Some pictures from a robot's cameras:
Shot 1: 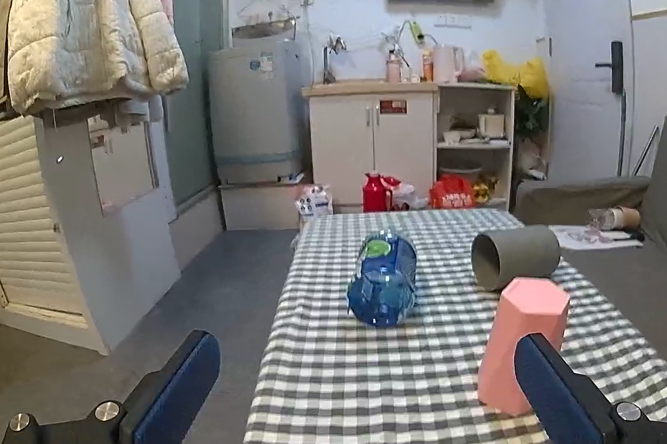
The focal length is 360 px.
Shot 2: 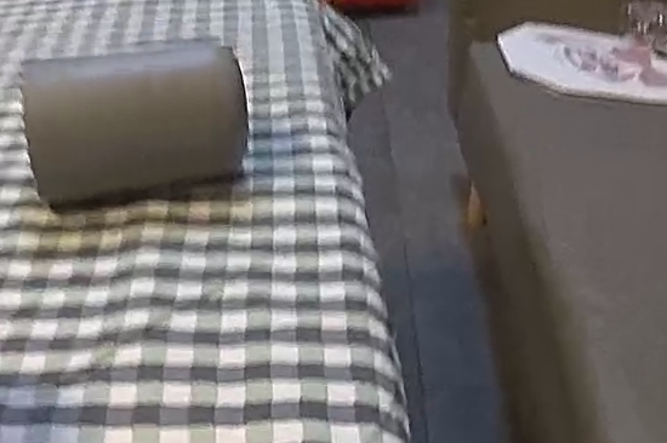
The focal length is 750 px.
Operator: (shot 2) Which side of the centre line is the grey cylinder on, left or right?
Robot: Left
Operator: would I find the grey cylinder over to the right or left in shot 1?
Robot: Right
